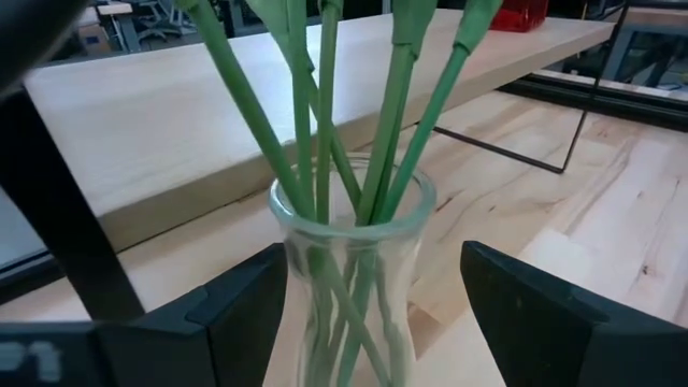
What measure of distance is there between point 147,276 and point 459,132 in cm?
39.9

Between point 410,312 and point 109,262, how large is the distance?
19.0 centimetres

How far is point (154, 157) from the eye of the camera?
10.3cm

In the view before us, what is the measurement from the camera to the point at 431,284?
0.825ft

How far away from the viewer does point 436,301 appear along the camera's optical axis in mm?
239

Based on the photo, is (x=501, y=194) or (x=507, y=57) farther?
(x=501, y=194)

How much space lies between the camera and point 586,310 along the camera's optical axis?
6.3 centimetres

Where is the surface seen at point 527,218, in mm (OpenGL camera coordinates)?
(164, -20, -313)

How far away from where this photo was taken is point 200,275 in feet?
0.865

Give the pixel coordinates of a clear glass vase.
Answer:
(349, 268)

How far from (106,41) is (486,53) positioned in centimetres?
293.7

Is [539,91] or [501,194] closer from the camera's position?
[501,194]

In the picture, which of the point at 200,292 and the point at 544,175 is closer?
the point at 200,292

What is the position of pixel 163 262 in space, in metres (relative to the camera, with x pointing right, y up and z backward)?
(-0.145, -0.052, -0.275)

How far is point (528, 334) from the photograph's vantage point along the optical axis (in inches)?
2.91

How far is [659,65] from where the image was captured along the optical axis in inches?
86.43

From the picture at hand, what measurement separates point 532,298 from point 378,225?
0.127 feet

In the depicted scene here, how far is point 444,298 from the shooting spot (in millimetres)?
241
